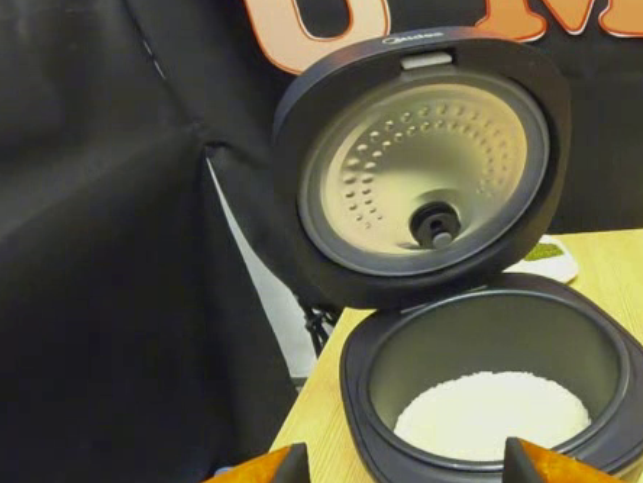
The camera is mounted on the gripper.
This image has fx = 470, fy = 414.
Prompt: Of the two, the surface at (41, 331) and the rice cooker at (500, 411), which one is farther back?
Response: the surface at (41, 331)

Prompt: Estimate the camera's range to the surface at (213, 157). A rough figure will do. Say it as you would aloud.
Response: one hundred three centimetres

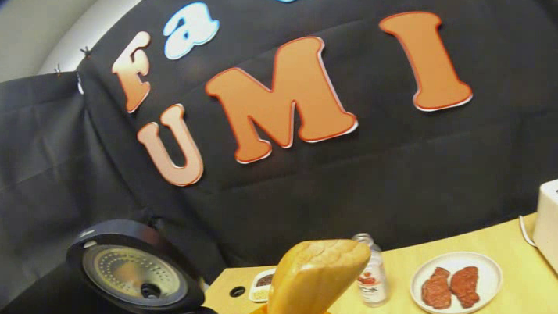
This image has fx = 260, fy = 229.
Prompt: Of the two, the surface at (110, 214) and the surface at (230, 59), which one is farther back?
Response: the surface at (110, 214)

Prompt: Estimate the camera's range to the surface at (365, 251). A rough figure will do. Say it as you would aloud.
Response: eight centimetres

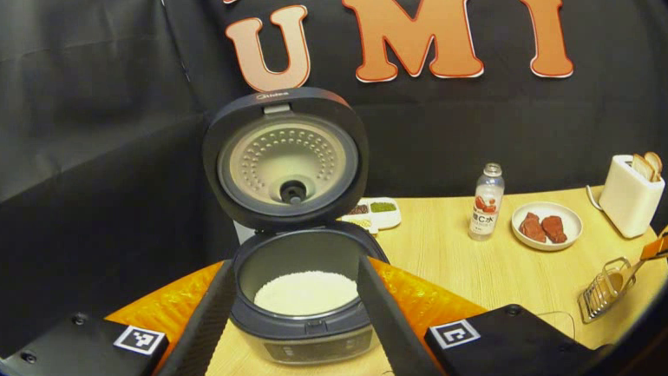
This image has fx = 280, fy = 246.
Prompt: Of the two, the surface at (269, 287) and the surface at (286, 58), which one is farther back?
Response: the surface at (286, 58)

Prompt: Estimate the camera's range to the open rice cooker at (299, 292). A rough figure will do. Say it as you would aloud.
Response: forty-three centimetres

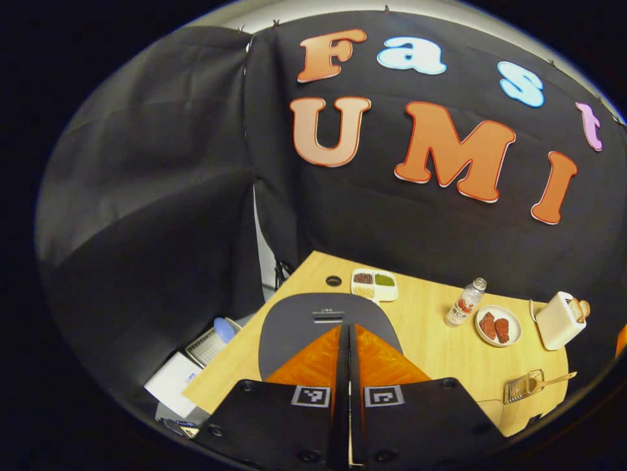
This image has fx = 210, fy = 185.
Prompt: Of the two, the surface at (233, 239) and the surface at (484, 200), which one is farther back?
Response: the surface at (233, 239)

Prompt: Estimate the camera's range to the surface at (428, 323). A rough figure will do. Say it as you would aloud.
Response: forty-nine centimetres

